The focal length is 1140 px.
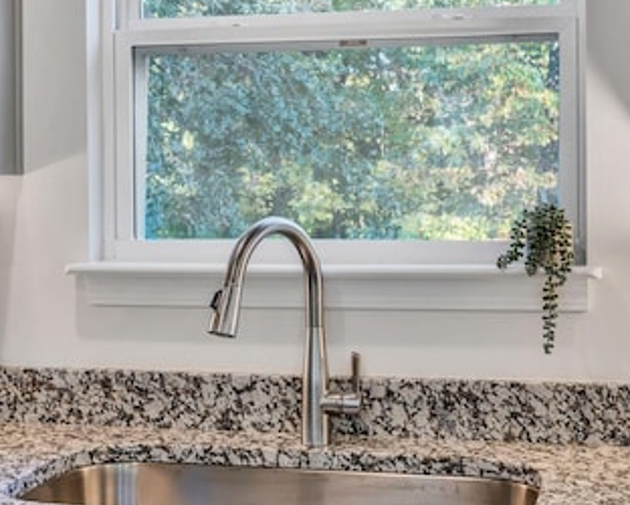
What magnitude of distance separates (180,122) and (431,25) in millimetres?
542

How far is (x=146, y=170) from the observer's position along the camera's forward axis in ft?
7.64

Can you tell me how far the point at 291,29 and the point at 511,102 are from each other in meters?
0.45

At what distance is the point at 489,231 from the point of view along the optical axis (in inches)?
85.3

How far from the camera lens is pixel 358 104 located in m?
2.21

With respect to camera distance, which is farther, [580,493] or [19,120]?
[19,120]

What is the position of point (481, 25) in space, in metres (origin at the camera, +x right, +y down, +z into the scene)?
(0.31, -0.43, 2.14)

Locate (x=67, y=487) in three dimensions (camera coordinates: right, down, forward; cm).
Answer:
(-43, 41, 199)

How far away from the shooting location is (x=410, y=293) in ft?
6.90

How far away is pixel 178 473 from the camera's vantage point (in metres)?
2.05

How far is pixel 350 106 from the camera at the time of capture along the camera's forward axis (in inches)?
87.3

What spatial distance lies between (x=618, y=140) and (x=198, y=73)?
84 centimetres

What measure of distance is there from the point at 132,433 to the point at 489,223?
2.56 ft

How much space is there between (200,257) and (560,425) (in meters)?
0.76

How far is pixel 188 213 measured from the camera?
230 centimetres

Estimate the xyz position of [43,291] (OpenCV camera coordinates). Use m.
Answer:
(-0.54, 0.08, 2.27)

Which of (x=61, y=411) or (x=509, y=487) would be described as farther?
(x=61, y=411)

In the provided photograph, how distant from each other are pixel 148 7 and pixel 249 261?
0.60 metres

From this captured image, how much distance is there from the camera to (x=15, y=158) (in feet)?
7.41

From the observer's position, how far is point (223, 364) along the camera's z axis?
2195 mm

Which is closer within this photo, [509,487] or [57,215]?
[509,487]
